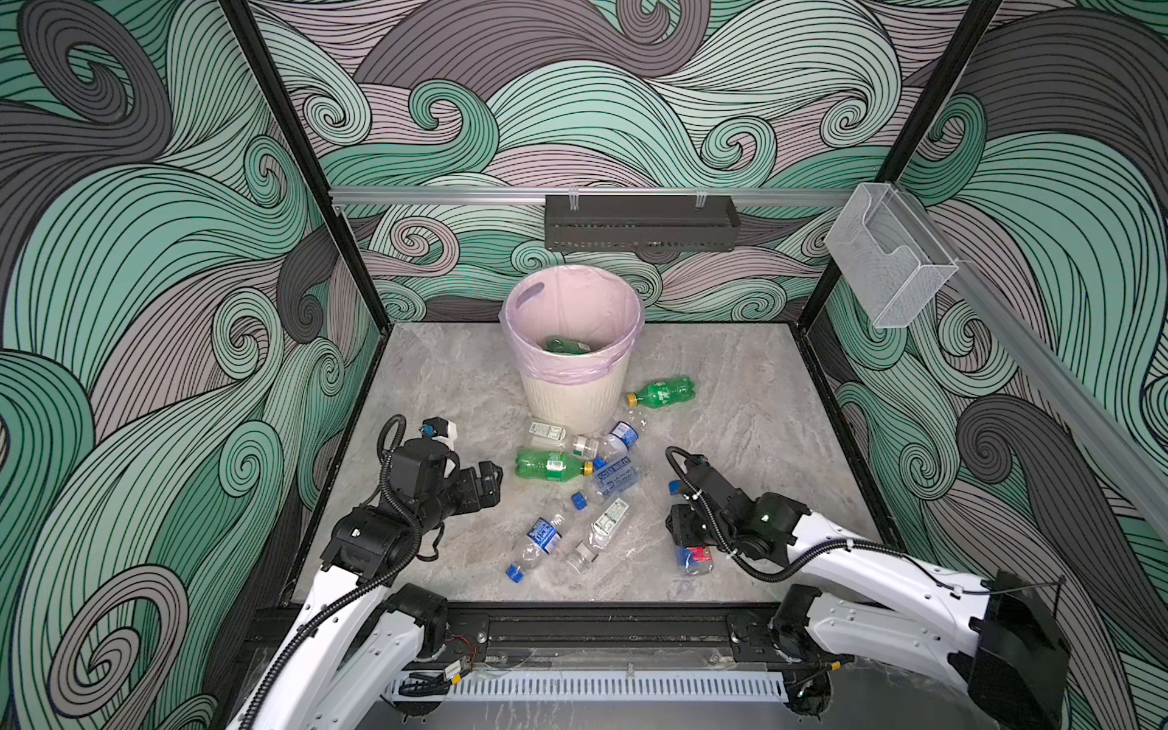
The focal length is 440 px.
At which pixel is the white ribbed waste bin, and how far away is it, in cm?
(586, 406), 91.5 cm
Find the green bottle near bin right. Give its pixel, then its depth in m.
(679, 390), 1.033 m
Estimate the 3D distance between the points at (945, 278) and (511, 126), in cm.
83.6
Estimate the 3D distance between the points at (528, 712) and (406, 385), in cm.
72.0
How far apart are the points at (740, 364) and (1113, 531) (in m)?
0.67
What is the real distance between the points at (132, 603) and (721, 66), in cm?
120.2
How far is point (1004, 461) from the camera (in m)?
0.70
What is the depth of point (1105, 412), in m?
0.56
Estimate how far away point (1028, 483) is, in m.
0.67
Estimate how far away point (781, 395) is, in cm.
108.5
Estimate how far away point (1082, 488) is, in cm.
59.2
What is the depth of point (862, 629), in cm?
56.2
